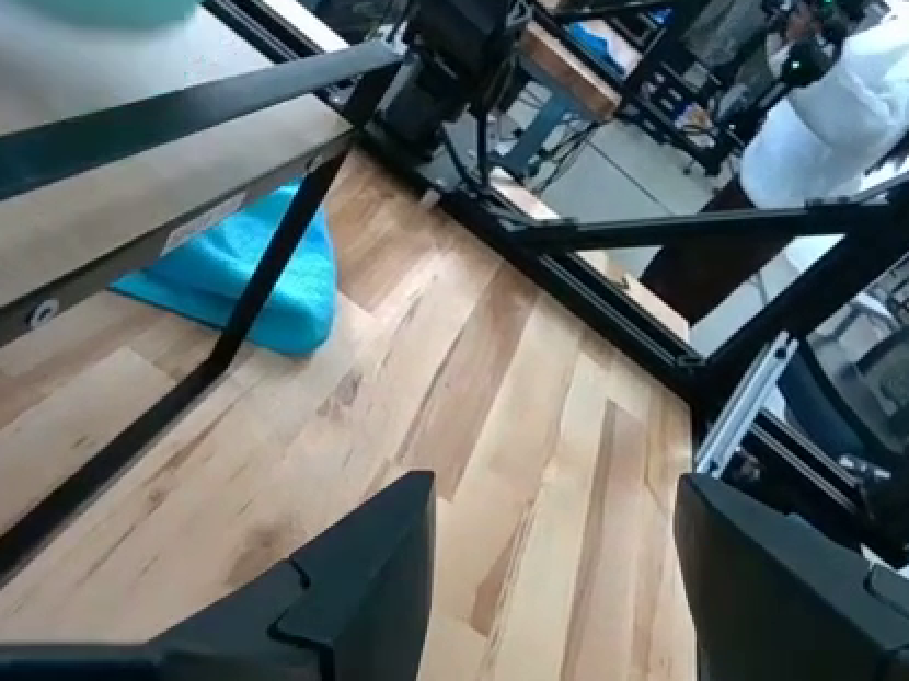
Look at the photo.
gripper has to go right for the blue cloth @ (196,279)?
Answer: Nope.
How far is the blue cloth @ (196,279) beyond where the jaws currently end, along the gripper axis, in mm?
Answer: 265
